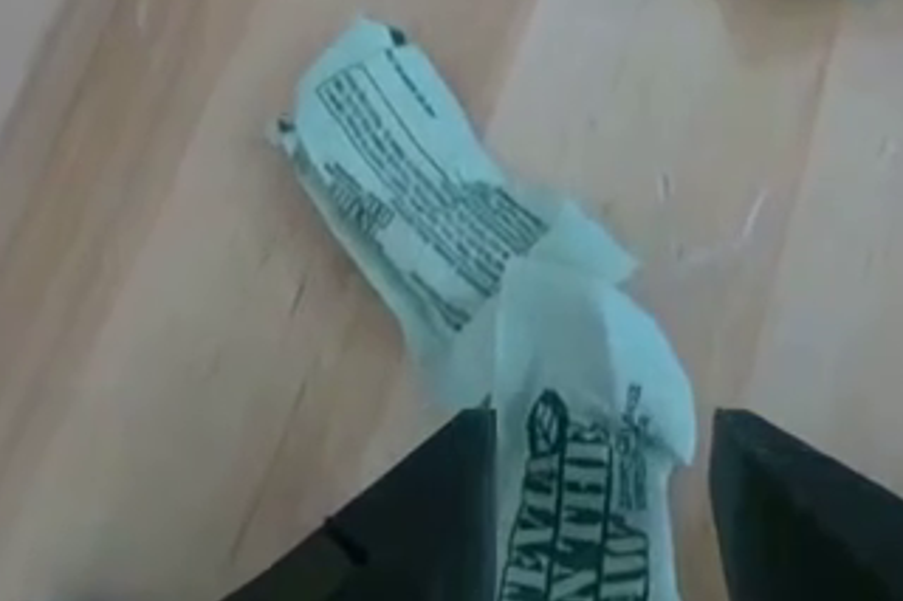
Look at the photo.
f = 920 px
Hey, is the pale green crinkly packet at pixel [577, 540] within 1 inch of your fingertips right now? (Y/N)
Y
